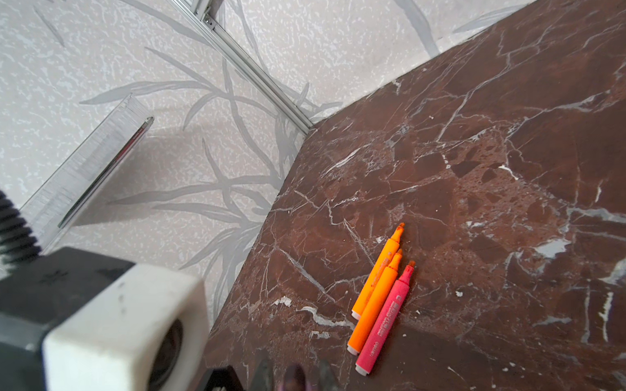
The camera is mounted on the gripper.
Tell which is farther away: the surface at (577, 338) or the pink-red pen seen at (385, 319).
The pink-red pen seen at (385, 319).
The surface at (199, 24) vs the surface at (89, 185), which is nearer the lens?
The surface at (89, 185).
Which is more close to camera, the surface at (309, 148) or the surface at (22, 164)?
The surface at (22, 164).
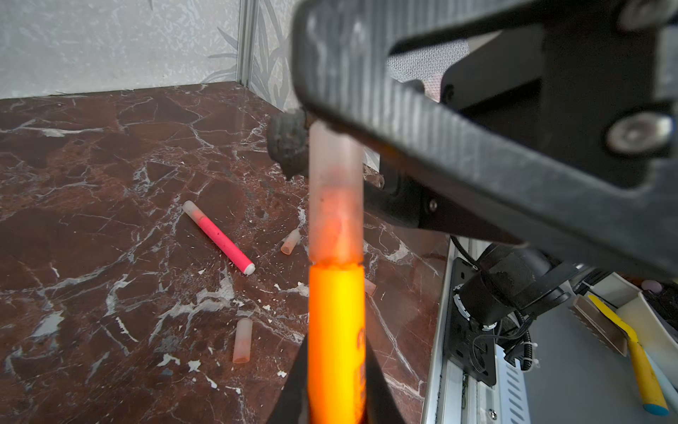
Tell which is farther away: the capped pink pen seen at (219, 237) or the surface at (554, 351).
The surface at (554, 351).
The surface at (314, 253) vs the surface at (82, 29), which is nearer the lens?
The surface at (314, 253).
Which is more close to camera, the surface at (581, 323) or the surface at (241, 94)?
The surface at (581, 323).
